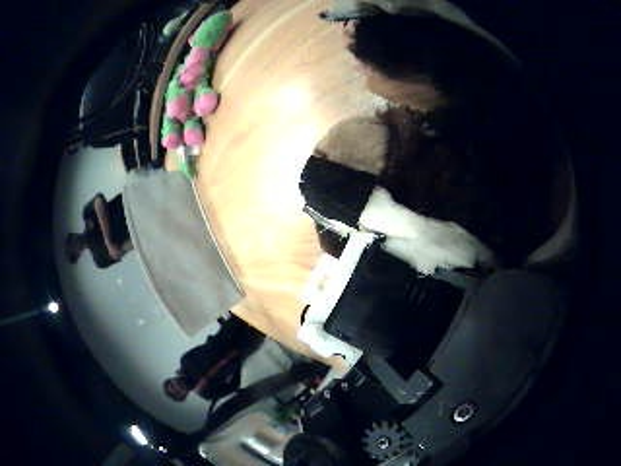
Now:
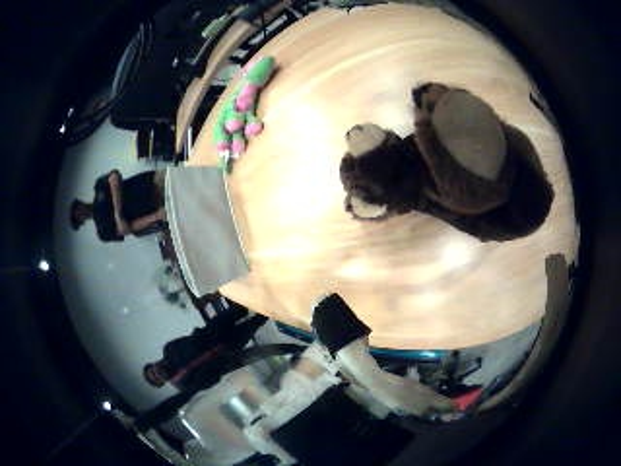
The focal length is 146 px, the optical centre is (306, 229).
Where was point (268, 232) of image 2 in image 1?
[254, 256]
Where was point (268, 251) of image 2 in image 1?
[260, 279]
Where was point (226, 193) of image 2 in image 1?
[197, 203]
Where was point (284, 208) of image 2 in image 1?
[267, 225]
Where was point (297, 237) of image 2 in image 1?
[296, 271]
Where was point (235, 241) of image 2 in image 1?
[219, 264]
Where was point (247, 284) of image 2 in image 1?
[246, 306]
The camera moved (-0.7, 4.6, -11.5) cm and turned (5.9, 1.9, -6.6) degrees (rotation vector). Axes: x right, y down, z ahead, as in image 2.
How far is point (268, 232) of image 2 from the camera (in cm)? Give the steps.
Same point in image 1: (254, 256)
Lens distortion: small
Corrected for the turn = (254, 256) rotated by (-5.9, -1.9, 6.6) degrees = (243, 266)
Parallax in y = 266 - 232 = 34 px
Pixels from centre = 266 - 229 = 37 px
Depth = (focal length × move down - pixels from centre × move ahead) / parallax = (146 × 4.6 - 37 × (-11.5)) / 34 = (671.6 - (-425.5)) / 34 = 1097.1 / 34 = 32.3 cm
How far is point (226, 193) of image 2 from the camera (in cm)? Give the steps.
Same point in image 1: (197, 203)
Lens distortion: too large to triangulate
Depth ≈ 38.0 cm
